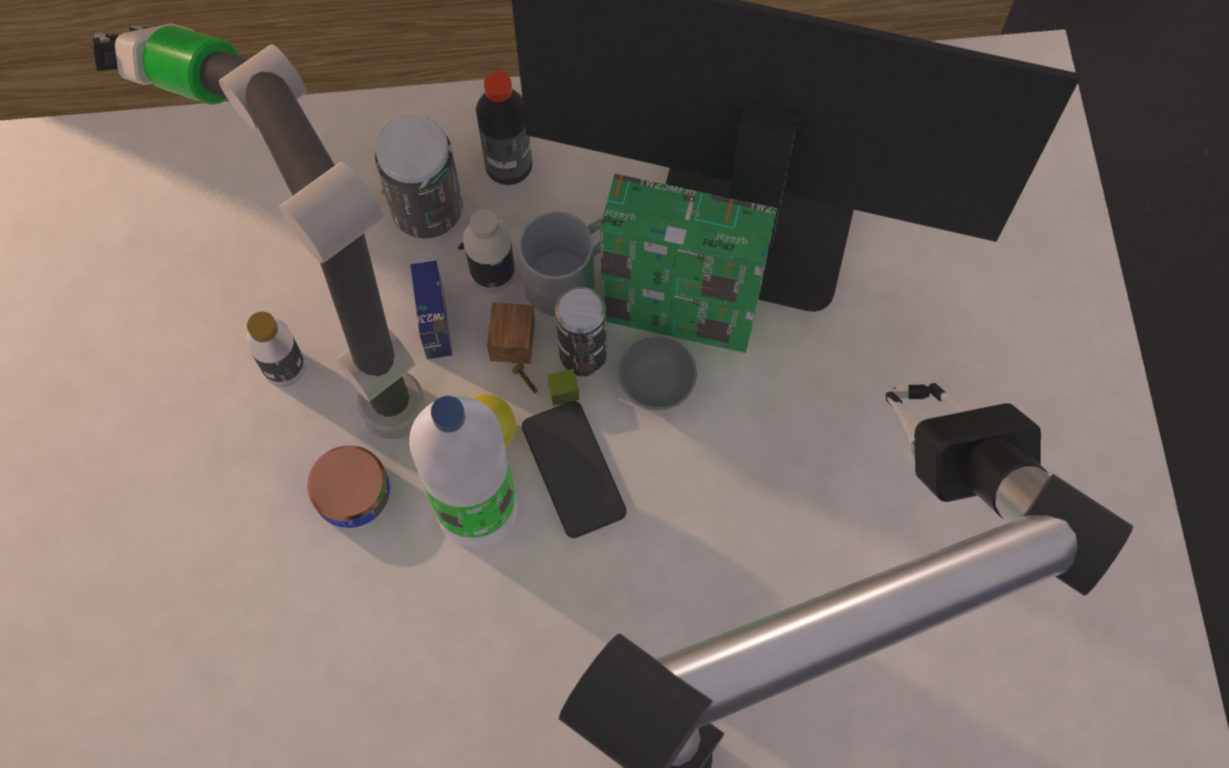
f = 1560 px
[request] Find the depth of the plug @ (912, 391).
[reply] It's 4.7 feet away.
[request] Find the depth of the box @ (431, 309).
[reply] 5.6 feet from the camera.
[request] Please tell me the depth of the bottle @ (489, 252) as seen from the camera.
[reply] 5.6 feet or so.
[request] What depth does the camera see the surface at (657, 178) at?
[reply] The camera is 6.0 feet from the surface at (657, 178).
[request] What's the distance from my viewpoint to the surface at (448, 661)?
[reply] It's about 5.4 feet away.
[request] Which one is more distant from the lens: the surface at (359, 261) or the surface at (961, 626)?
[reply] I think the surface at (961, 626).
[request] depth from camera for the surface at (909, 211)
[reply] Close to 5.5 feet.
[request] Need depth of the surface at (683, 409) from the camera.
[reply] It's 5.7 feet away.
